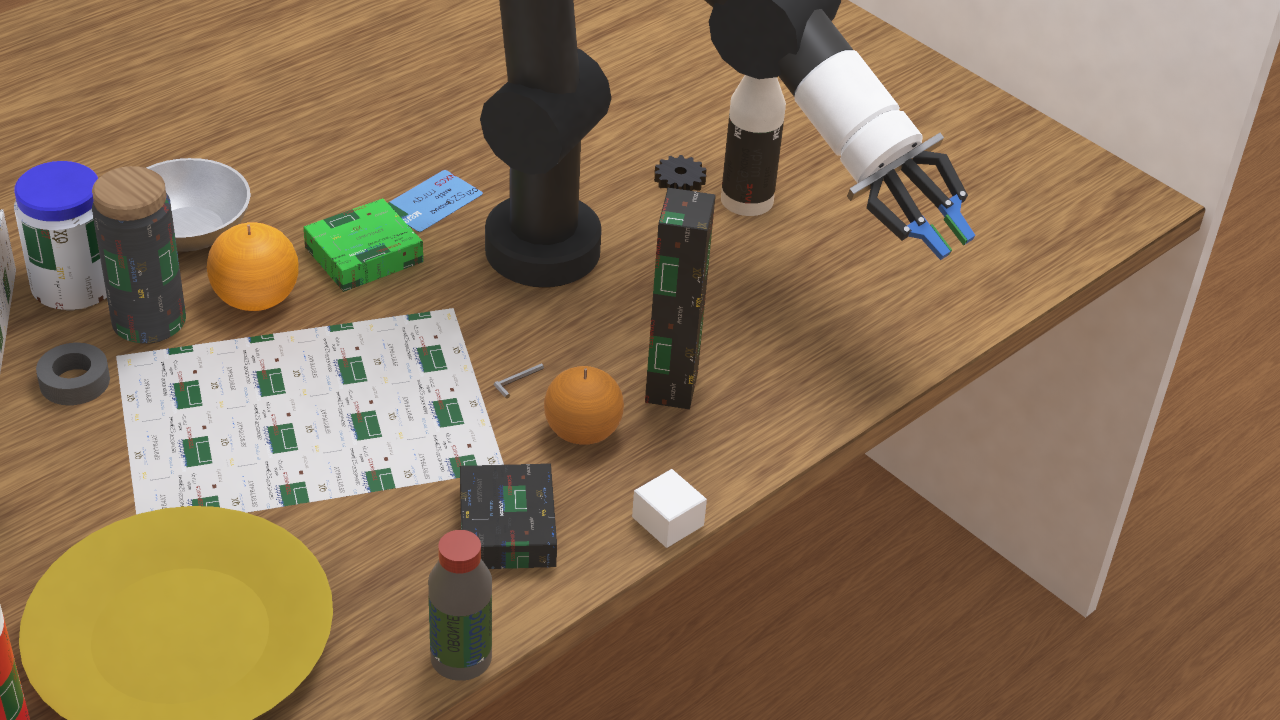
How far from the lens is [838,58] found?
5.209 ft

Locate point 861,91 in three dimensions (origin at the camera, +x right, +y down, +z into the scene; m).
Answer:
(0.181, -0.219, 1.579)

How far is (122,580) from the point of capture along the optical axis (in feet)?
4.864

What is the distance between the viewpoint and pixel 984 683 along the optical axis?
2.245 meters

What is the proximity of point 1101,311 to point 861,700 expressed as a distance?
1.710 feet

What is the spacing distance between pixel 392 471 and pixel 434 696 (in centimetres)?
23.5

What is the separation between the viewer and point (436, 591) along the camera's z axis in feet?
4.535

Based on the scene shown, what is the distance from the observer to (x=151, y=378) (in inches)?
65.29

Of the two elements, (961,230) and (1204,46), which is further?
(1204,46)

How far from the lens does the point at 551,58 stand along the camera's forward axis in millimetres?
1638

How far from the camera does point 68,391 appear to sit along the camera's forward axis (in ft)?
5.310

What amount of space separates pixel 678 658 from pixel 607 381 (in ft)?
2.389

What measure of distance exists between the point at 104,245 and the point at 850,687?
3.400 ft

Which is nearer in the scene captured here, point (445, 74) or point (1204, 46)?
point (1204, 46)

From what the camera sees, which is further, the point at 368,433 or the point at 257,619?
the point at 368,433

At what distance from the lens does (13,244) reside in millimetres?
1781

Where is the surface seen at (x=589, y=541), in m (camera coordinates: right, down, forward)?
(-0.040, 0.145, 1.546)

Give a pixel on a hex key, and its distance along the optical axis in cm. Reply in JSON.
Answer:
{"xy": [515, 378], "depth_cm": 167.8}
